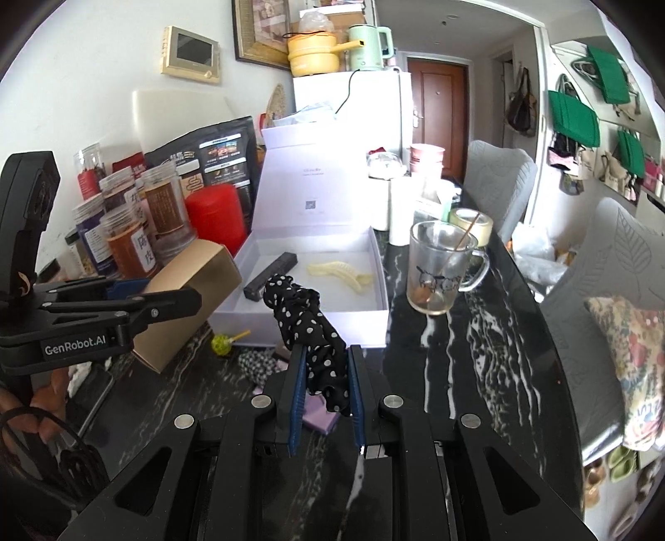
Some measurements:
### camera to pixel (x=457, y=245) longer than camera to pixel (x=352, y=138)? Reply YES or NO.
NO

### Determine whether pixel (x=227, y=240) is positioned at a distance of less than 100 centimeters from the camera. Reply YES or NO.
YES

### I'm trying to tell which is farther from the camera, pixel (x=287, y=481) or pixel (x=461, y=186).
pixel (x=461, y=186)

### what is distance of pixel (x=497, y=114) to the camera
approx. 201.0 centimeters

